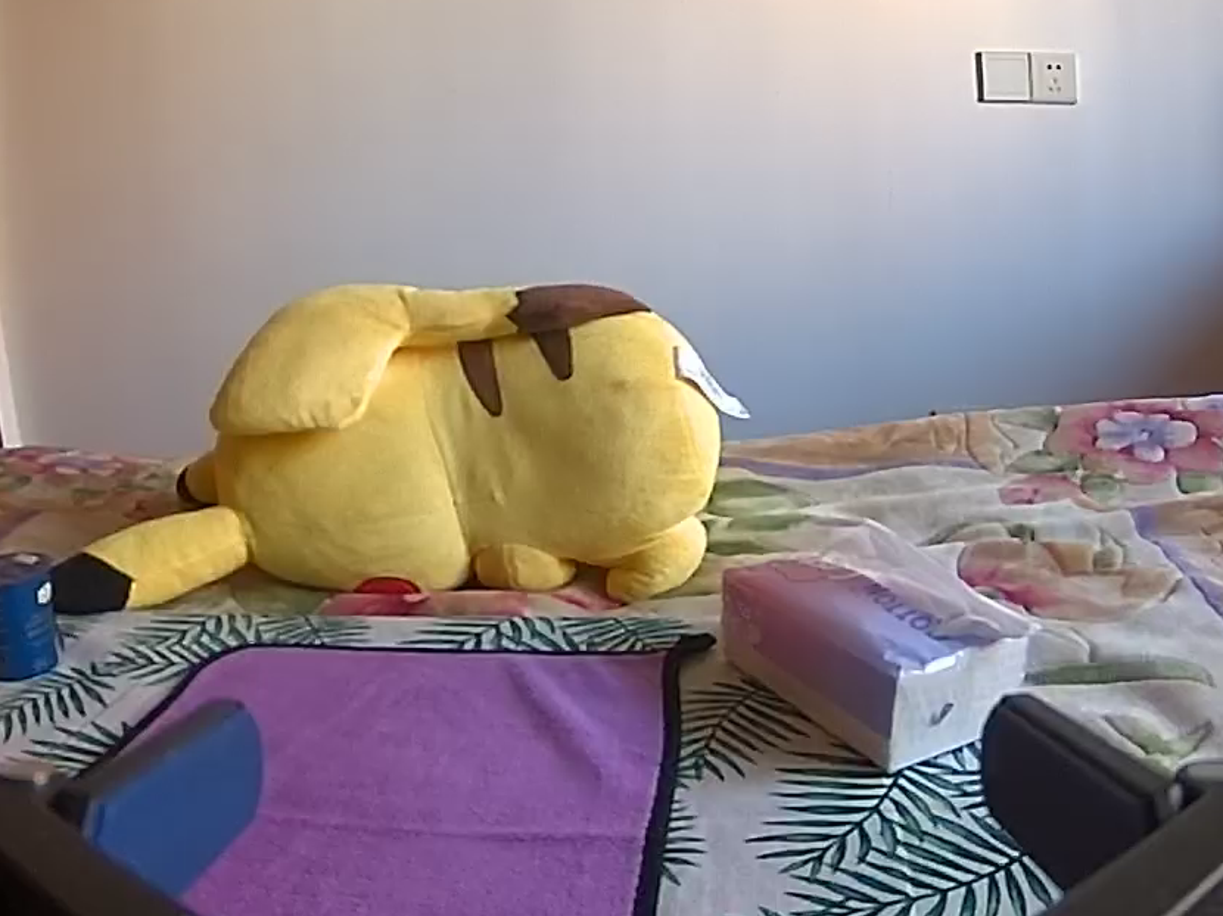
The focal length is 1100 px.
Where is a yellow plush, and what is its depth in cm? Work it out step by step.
Pixel: (512, 438)
Edge pixels: (395, 286), (400, 578)
Size in pixels = sqrt((400 - 395)^2 + (578 - 286)^2) = 292 px
Physical size: about 21.4 cm
Distance from the camera = focal length * physical size / size in pixels = 1100 * 21.4 / 292 = 80.6 cm
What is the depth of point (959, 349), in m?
1.726
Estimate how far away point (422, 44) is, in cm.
168.6
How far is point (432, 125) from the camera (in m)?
1.719
